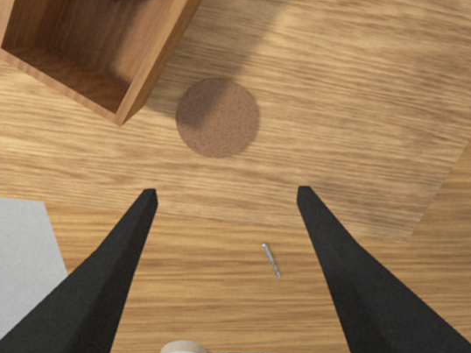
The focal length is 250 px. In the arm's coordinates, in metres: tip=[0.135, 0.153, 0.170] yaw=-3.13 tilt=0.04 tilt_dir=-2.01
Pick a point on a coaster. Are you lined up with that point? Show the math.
Coaster: pixel (216, 117)
Spot straight below the gripper: (223, 122)
Gap right in the picture ≈ -0.008 m
Gap up in the picture ≈ 0.006 m
Picture right, in the arm's axes = (cos(yaw), sin(yaw)) = (cos(-3.13), sin(-3.13)) = (-1.000, -0.012)
Picture up, in the arm's axes = (-sin(yaw), cos(yaw)) = (0.012, -1.000)
Move = gap right × picture right + gap up × picture up = -0.008 × (-1.000, -0.012) + 0.006 × (0.012, -1.000) = (0.008, -0.006) m
Goal = tip + move = (0.135, 0.153) + (0.008, -0.006) = (0.143, 0.147) m
Length of the move = √(0.008² + (-0.006)²) = 0.010 m
Lined up (within 0.02 m)? 0.010 < 0.02, so yes
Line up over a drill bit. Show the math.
Drill bit: pixel (270, 258)
Spot straight below the gripper: (223, 122)
Gap right in the picture ≈ 0.068 m
Gap up in the picture ≈ -0.218 m
Picture right, in the arm's axes = (cos(yaw), sin(yaw)) = (cos(-3.13), sin(-3.13)) = (-1.000, -0.012)
Picture up, in the arm's axes = (-sin(yaw), cos(yaw)) = (0.012, -1.000)
Move = gap right × picture right + gap up × picture up = 0.068 × (-1.000, -0.012) + (-0.218) × (0.012, -1.000) = (-0.071, 0.217) m
Goal = tip + move = (0.135, 0.153) + (-0.071, 0.217) = (0.064, 0.370) m
Length of the move = √((-0.071)² + 0.217²) = 0.228 m
Lined up before the move (within 0.02 m)? 0.228 ≥ 0.02, so no
